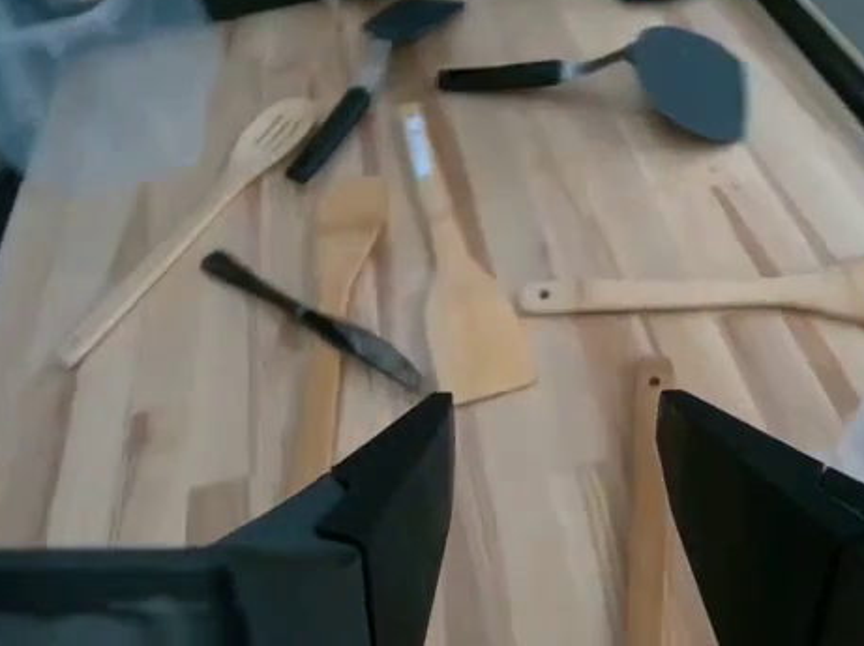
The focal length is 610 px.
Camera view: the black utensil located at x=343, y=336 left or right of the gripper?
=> Left, as far as I can tell.
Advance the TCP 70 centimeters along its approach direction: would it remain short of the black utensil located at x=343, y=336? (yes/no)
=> no
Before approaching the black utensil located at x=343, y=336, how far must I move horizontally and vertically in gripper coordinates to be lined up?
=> It's 12.5 centimeters left and 11.1 centimeters down in the gripper's frame.
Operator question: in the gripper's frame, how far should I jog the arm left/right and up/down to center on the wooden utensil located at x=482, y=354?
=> It's 2.8 centimeters left and 11.7 centimeters down.
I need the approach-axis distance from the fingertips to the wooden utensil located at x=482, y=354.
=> Estimated 27.7 centimeters.
